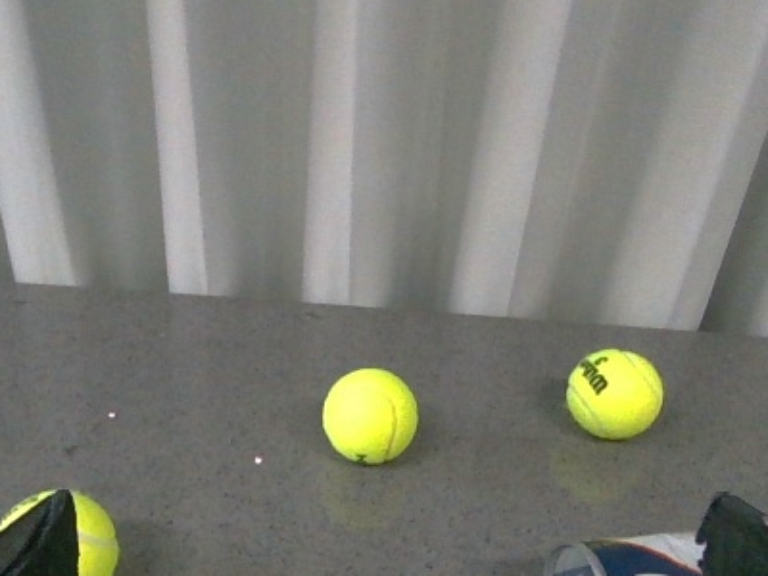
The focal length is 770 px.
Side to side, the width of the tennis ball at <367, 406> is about 66 millimeters.
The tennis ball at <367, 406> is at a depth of 523 millimeters.
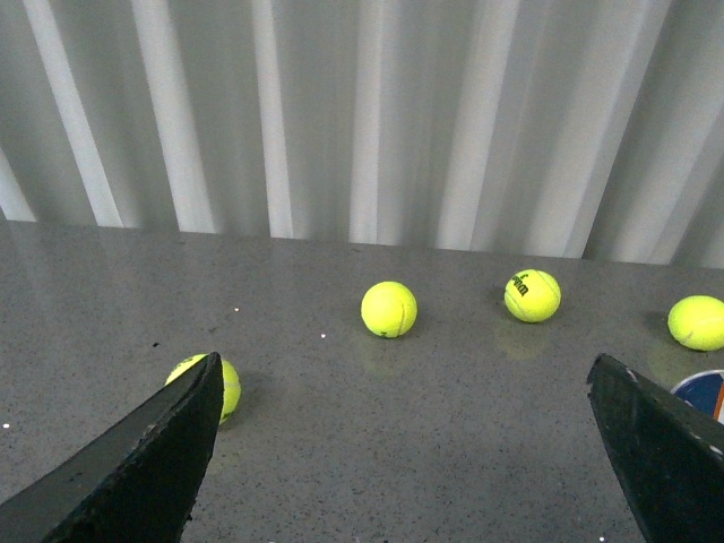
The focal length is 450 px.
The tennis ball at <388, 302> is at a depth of 523 millimeters.
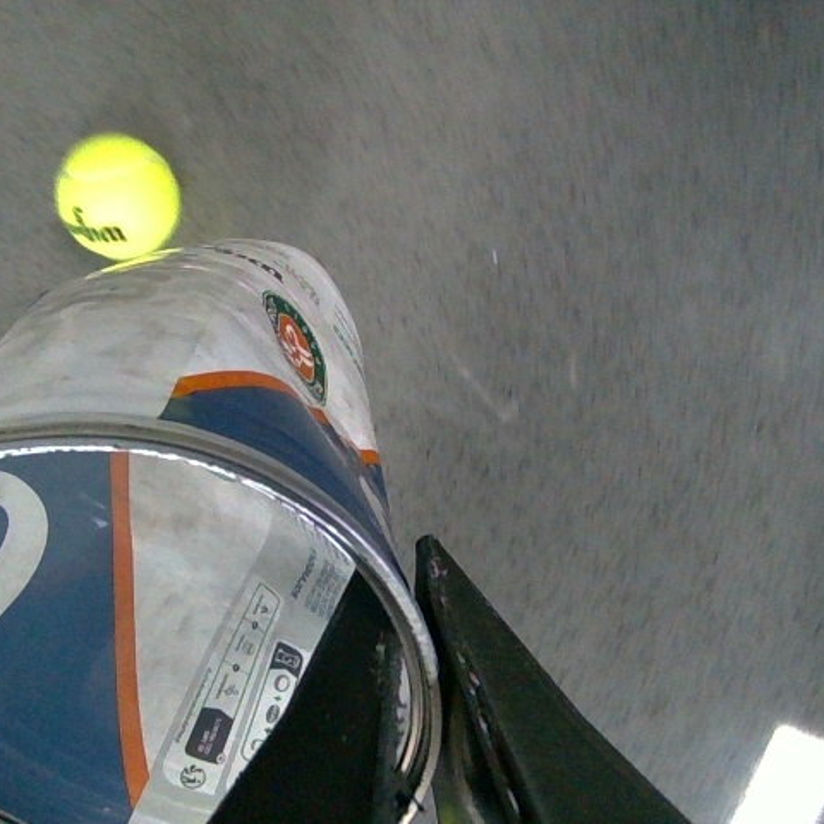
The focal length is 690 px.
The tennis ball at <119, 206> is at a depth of 380 millimeters.
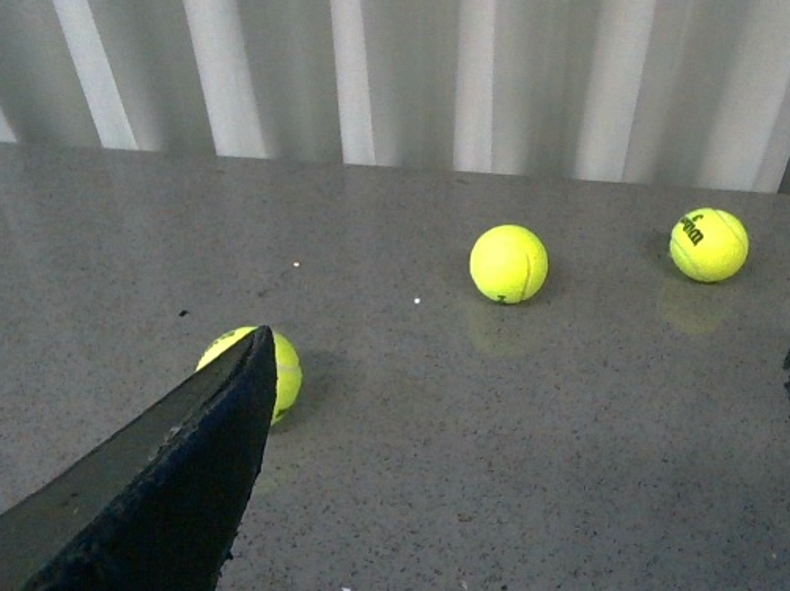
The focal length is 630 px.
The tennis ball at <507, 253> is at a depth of 523 millimeters.
